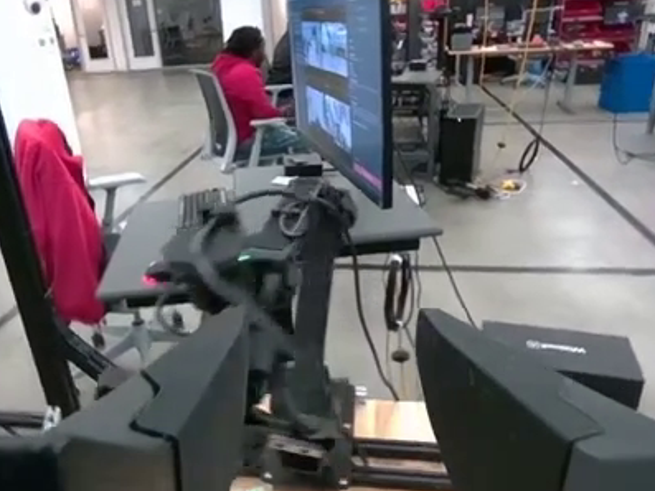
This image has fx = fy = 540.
From this vantage point, how far off is point <639, 219>? -> 3.68 meters.
From this vantage point, how far off is point <362, 470>? -> 0.78 meters.
From this vantage point, how far off is point <28, 404>? -> 2.09 meters.
From this vantage point, how far off is point <603, 371>? -> 1.97 meters.
